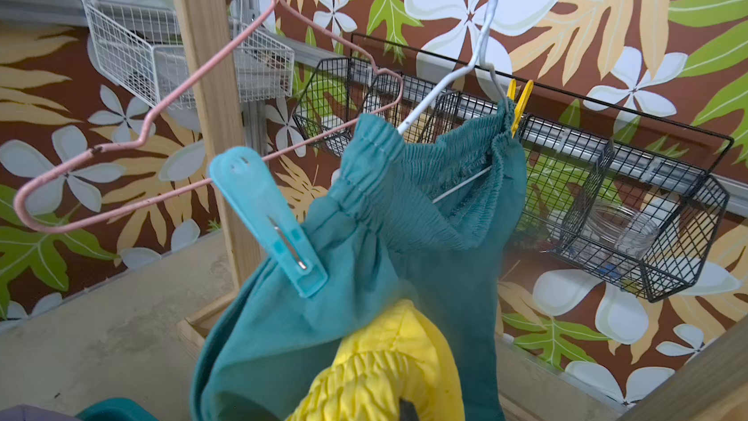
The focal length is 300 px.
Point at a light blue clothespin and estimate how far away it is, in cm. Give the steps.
Position in the image: (266, 222)
Endpoints: (224, 152), (322, 286)
Size in pixels = sqrt((322 - 224)^2 + (286 - 152)^2) = 166 px
Physical size: about 5.3 cm
Depth = focal length * physical size / size in pixels = 300 * 5.3 / 166 = 9.6 cm
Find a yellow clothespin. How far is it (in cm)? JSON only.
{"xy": [520, 103], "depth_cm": 31.5}
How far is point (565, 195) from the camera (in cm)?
47.8
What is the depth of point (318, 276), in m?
0.115
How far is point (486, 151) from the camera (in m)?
0.306
